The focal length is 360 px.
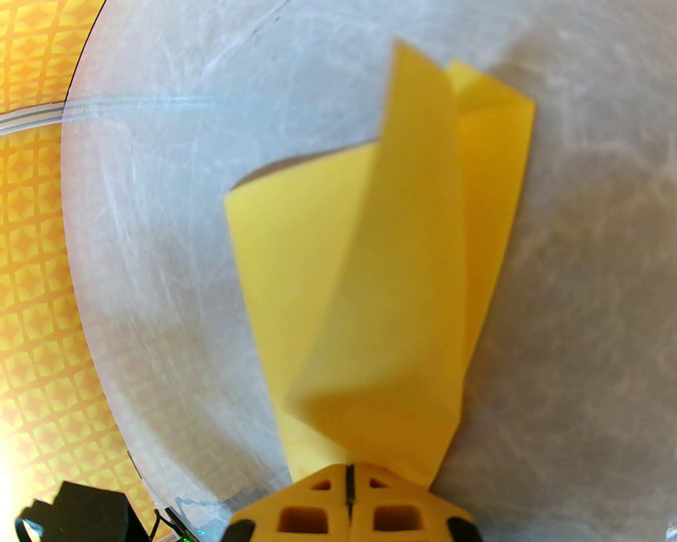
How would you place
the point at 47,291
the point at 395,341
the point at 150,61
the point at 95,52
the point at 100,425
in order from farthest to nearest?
1. the point at 100,425
2. the point at 47,291
3. the point at 95,52
4. the point at 150,61
5. the point at 395,341

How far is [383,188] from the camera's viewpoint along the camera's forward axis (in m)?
0.065

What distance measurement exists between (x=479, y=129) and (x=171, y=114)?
11.6 centimetres

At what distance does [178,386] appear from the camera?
171 mm

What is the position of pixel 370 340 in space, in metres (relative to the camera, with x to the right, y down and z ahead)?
(0.006, 0.011, 0.076)

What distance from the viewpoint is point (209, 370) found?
0.136 meters

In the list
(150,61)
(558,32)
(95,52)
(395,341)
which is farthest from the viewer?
(95,52)

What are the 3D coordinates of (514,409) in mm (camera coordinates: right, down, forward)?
(32, 22, 58)

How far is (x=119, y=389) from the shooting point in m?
0.342

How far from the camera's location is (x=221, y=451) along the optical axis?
15.8cm

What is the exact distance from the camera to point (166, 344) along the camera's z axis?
0.541 feet

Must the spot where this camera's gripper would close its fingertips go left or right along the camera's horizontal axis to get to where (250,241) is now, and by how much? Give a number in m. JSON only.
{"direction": "left", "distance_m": 0.028}

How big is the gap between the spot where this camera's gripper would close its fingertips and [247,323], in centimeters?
5.3

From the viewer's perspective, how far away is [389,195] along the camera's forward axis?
6.5cm

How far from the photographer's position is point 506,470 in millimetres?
61

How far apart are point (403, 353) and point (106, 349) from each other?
38.8 cm

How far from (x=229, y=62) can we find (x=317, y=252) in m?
0.066

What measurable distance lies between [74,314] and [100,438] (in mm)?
264

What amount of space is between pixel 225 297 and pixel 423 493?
0.273 ft

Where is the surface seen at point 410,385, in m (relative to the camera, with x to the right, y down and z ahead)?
(0.014, 0.020, 0.072)

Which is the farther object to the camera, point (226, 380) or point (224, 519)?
point (224, 519)

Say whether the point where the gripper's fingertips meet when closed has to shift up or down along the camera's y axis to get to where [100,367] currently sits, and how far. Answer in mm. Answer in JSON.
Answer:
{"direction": "down", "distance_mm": 66}

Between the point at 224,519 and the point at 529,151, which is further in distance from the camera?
the point at 224,519

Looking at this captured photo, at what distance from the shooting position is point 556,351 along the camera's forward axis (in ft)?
0.166

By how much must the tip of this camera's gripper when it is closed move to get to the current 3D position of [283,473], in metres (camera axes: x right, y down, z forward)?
(-0.025, 0.021, 0.031)

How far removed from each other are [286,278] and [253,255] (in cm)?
1.4
